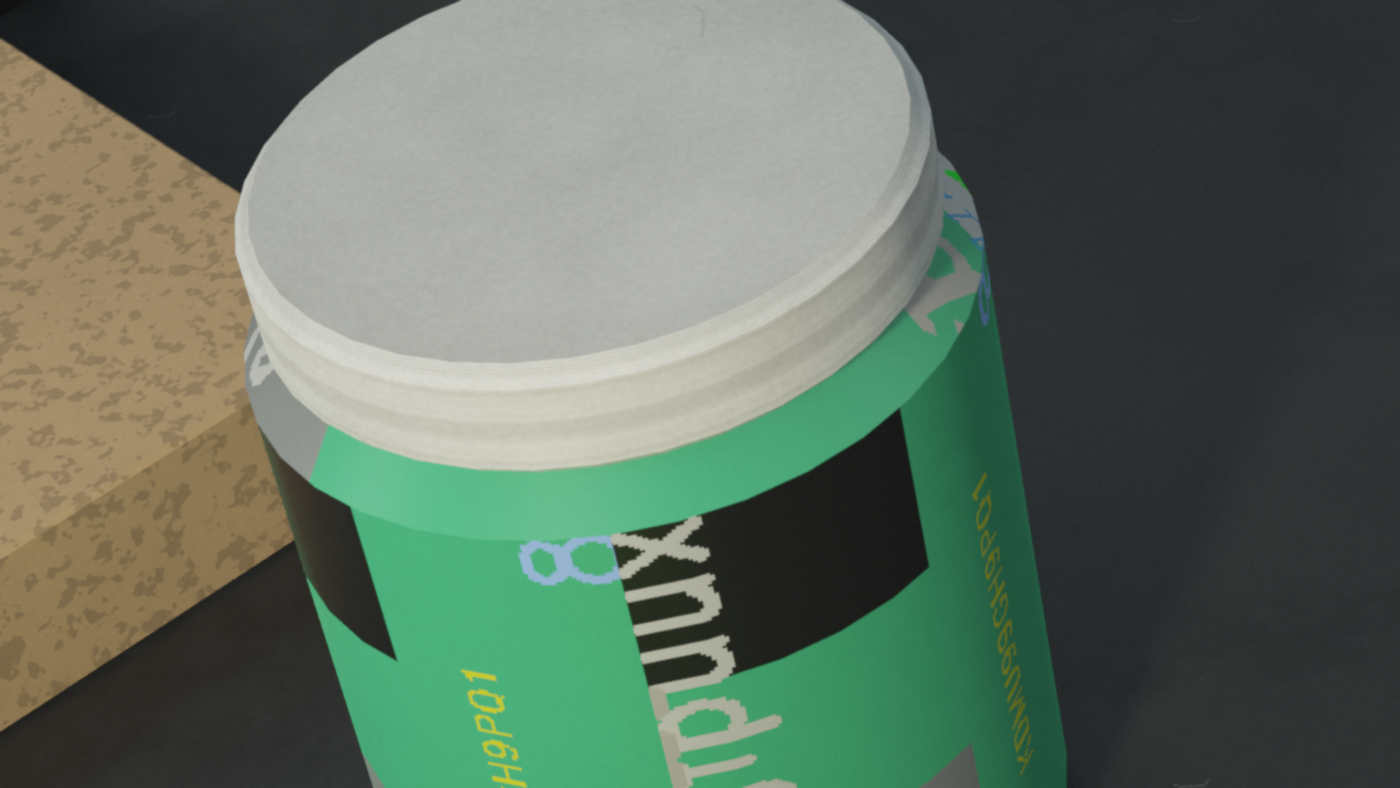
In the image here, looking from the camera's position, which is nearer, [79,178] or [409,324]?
[409,324]

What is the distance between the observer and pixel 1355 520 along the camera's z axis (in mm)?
526

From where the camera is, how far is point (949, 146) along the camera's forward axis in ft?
2.000

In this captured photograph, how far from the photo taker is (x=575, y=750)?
43.3cm

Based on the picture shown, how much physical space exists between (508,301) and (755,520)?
0.116ft

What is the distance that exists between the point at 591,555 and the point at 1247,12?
246 mm

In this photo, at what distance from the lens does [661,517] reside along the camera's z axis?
16.20 inches

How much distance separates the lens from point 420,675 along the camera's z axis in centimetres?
43.6

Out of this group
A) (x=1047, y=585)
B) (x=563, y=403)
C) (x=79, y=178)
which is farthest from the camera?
(x=79, y=178)

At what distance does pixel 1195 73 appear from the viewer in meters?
0.613

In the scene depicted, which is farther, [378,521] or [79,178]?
[79,178]

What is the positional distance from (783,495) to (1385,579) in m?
0.131

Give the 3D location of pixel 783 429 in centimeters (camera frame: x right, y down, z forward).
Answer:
(0.9, 0.4, 41.4)

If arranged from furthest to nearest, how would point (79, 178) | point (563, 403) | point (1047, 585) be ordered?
point (79, 178) → point (1047, 585) → point (563, 403)

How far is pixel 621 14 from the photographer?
45.3 cm

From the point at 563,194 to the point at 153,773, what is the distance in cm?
13.9

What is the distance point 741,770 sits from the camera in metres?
0.434

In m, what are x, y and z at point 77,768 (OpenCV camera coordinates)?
(-0.085, 0.051, 0.532)

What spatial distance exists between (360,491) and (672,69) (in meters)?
0.062

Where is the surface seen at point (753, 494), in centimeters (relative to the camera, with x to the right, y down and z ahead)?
(0.6, 1.1, 41.2)

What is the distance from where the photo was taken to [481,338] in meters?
0.409

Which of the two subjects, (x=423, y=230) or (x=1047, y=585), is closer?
(x=423, y=230)
